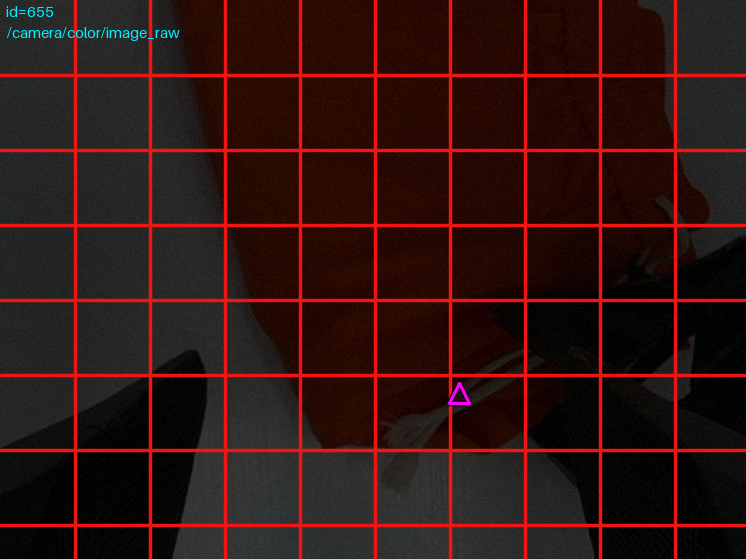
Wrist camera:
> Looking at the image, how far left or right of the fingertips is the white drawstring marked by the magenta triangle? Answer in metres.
Right by 0.044 m.
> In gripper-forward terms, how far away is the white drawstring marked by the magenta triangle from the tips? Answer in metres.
Approximately 0.104 m.
